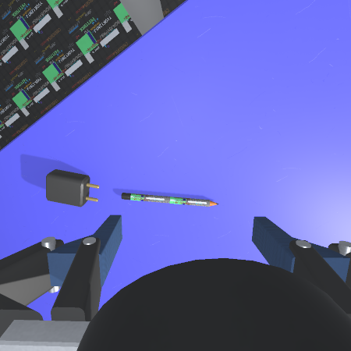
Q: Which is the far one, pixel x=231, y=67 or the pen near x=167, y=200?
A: That's the pen near x=167, y=200.
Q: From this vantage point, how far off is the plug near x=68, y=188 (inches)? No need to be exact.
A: About 10 inches.
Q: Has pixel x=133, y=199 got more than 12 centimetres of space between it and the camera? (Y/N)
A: Y
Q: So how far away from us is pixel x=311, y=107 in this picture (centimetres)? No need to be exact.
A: 25 centimetres or so.
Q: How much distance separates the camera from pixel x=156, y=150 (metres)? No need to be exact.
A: It's roughly 0.26 metres from the lens.
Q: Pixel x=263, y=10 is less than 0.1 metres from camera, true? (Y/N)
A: N
